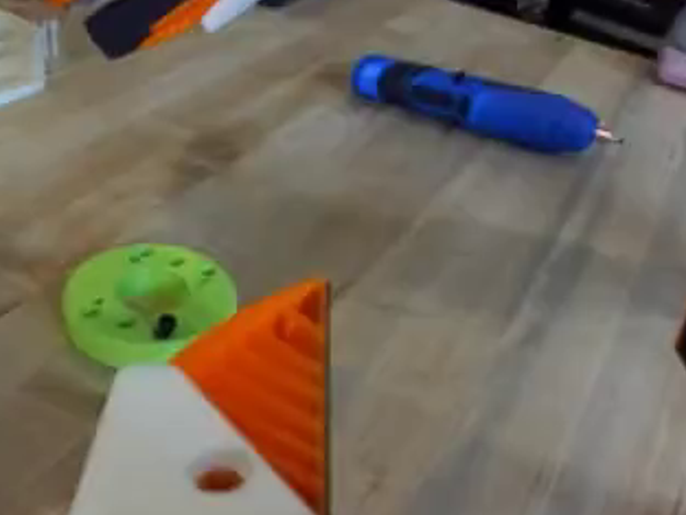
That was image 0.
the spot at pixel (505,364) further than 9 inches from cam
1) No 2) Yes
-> 2
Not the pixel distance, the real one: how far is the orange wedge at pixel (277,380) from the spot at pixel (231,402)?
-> 0.4 inches
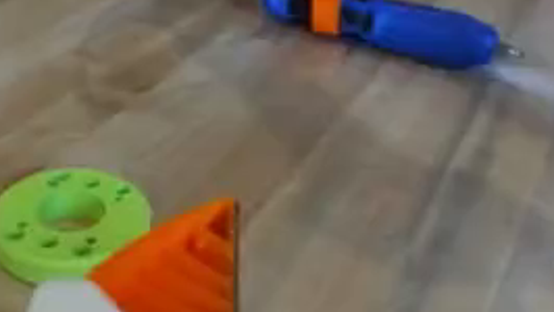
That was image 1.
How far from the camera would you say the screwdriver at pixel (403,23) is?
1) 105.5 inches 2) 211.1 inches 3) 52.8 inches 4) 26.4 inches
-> 4
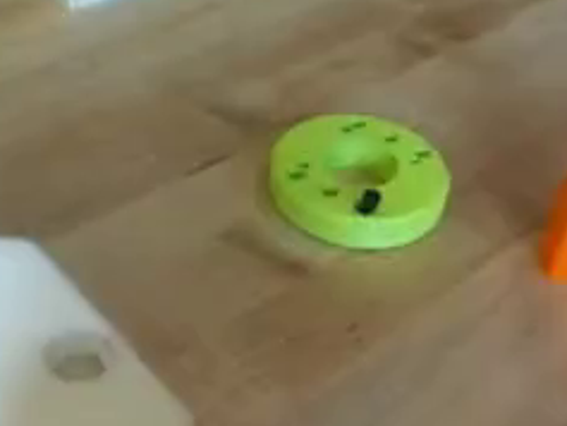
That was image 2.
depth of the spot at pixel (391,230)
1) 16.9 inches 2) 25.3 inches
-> 1
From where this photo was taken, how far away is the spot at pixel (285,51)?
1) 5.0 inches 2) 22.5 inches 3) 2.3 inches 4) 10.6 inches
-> 2
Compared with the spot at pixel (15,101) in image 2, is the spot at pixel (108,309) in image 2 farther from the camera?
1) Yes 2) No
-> 2
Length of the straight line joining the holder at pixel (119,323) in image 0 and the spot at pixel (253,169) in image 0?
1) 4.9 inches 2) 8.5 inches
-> 2
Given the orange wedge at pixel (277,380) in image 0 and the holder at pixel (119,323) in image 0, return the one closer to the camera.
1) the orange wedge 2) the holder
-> 1
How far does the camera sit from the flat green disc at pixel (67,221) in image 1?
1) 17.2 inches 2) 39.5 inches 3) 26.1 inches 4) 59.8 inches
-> 1
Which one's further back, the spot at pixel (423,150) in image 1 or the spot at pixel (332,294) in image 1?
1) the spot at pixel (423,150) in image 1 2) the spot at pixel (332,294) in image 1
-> 1
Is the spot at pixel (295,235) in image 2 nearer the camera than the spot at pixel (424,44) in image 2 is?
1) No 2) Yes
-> 2
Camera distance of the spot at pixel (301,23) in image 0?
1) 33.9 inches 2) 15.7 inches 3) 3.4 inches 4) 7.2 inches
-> 1
